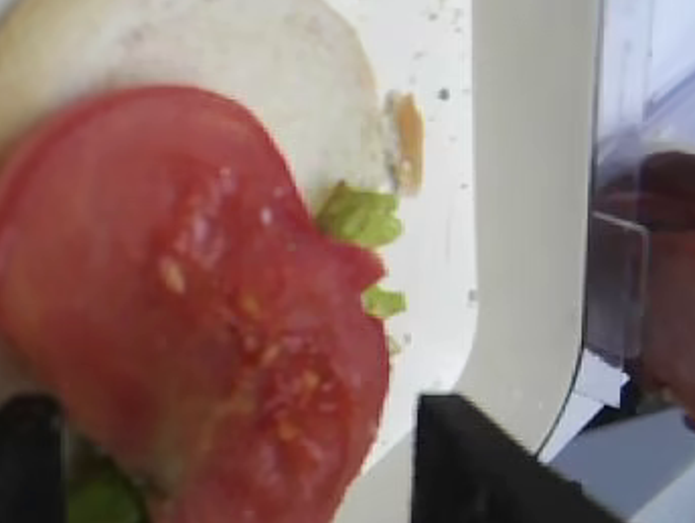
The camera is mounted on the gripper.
The actual distance between the point at (128, 187) and the point at (252, 489) is close to 2 inches.
Looking through the camera, the point at (128, 187) is about 5 inches away.
Comparing how far the point at (227, 181) and the point at (446, 335) are from the camera, the nearer is the point at (227, 181).
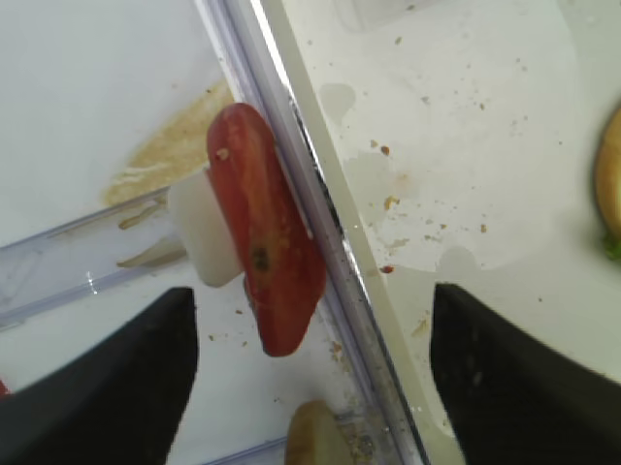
The actual distance between the point at (280, 373) and the point at (69, 115) is close to 6 inches.
Looking through the camera, the point at (277, 92) is about 8 inches away.
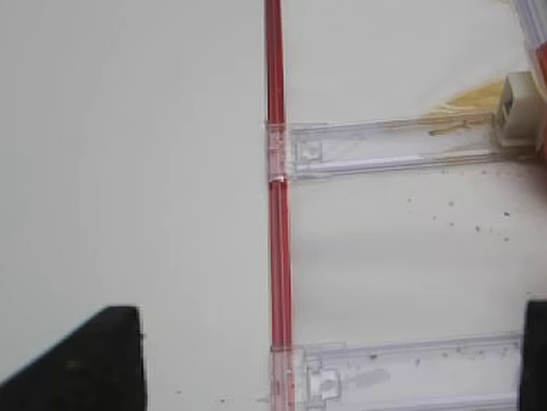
The actual distance between the point at (301, 279) and the point at (35, 398) is close to 11 inches.
Looking through the camera, the point at (131, 142) is about 17 inches away.
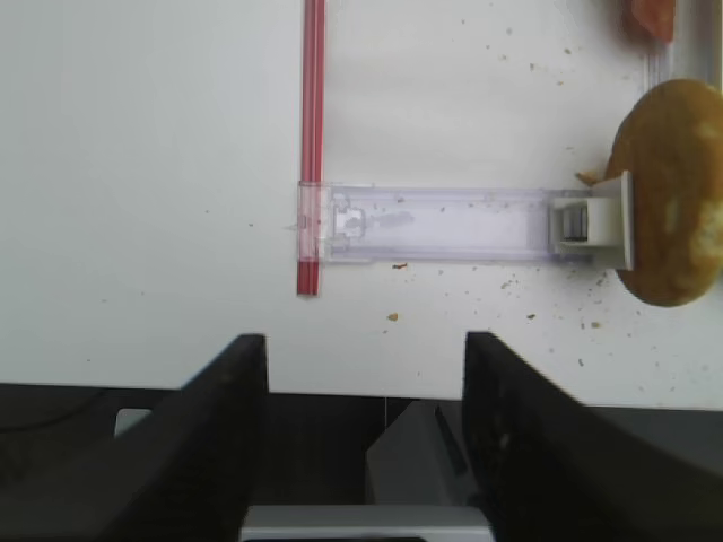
The actual distance between the point at (636, 77) and the point at (10, 147) is close to 12 inches.
Looking through the camera, the point at (10, 147) is about 11 inches away.
